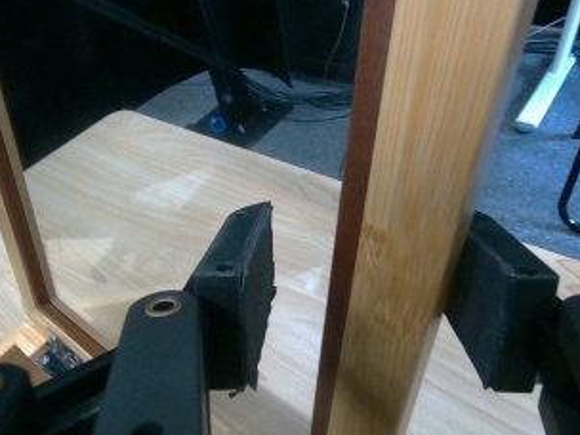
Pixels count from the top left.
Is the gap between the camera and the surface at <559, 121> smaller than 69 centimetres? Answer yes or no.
No.
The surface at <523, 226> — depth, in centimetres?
Roughly 101.9 centimetres from the viewpoint.
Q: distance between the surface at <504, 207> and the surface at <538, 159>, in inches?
Looks like 8.6 inches.
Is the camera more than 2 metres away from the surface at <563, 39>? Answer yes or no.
No.
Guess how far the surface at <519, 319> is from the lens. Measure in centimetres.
It's 7.0 centimetres away.
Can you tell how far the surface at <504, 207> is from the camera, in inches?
42.0 inches.
